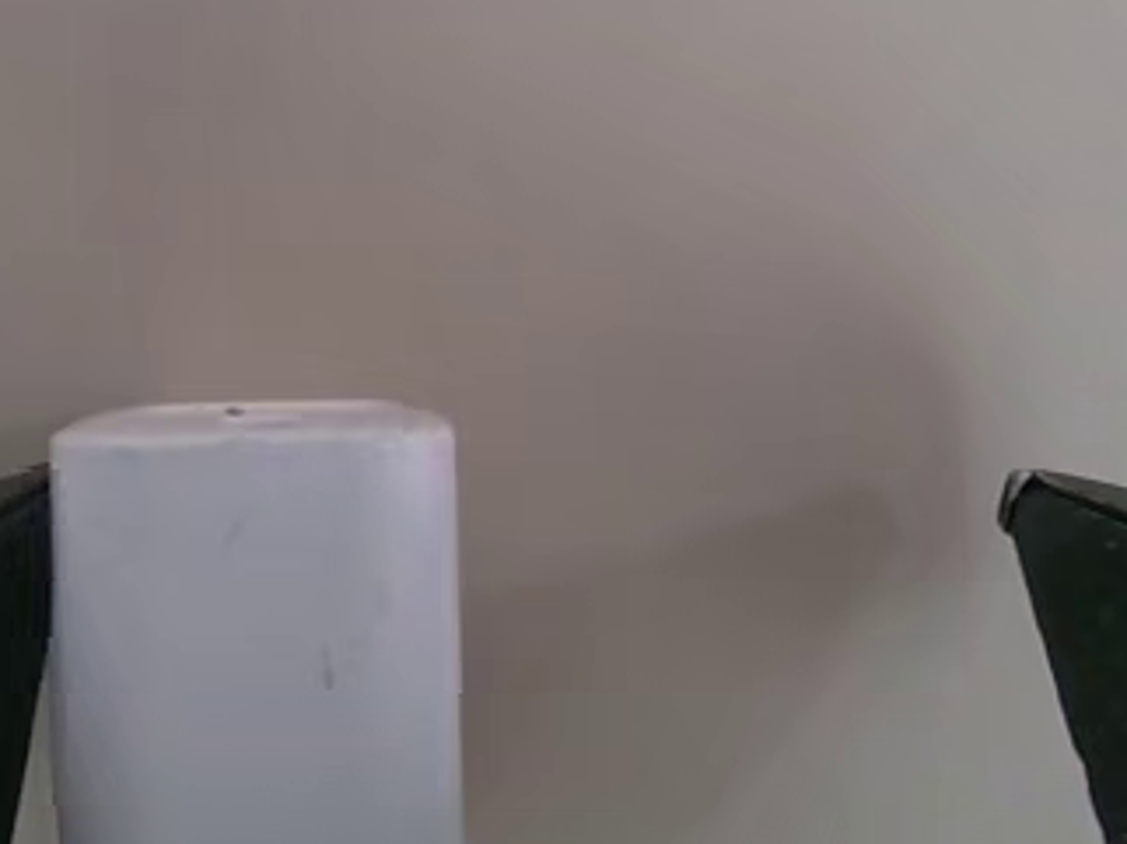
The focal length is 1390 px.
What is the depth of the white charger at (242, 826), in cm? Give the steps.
Real size ≈ 2.4 cm
Edges: (62, 829), (464, 824)
Size in the image = sqrt((464 - 62)^2 + (829 - 824)^2) = 402 px
Depth = focal length * real size / size in the image = 1390 * 2.4 / 402 = 8.3 cm
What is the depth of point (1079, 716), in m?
0.094
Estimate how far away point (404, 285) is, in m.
0.108
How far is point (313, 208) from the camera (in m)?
0.107
